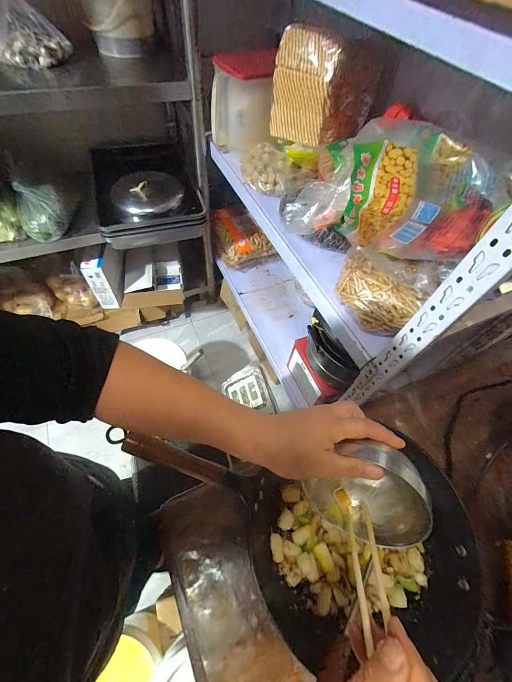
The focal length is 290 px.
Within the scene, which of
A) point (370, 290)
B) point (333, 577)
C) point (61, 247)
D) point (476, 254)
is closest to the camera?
point (476, 254)

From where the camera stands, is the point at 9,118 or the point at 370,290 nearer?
the point at 370,290

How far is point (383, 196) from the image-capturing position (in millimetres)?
451

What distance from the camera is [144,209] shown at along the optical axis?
106.4 centimetres

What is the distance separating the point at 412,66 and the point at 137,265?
1395 millimetres

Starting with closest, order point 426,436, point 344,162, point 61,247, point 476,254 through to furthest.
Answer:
point 476,254, point 344,162, point 426,436, point 61,247

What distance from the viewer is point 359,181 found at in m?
0.45

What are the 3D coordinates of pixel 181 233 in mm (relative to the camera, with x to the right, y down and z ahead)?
(-284, -412, 1107)

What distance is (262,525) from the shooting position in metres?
0.55

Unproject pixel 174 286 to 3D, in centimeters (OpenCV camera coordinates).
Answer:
(-44.9, -30.2, 159.5)

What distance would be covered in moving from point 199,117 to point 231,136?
17.6 centimetres

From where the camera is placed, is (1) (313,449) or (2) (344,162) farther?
(2) (344,162)

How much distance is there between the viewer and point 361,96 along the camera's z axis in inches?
32.00

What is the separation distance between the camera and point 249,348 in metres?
1.61

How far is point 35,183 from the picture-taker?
1.05 m

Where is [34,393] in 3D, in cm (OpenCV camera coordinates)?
(-24.5, 5.9, 32.1)

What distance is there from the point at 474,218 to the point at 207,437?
0.53 meters

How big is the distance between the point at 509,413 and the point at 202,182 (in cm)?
131.1

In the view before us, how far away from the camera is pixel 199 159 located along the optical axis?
46.65 inches

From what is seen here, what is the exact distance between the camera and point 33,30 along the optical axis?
77.2cm

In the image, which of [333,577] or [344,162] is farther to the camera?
[344,162]

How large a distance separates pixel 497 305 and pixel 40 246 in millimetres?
1426

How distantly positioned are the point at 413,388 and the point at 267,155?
0.80m
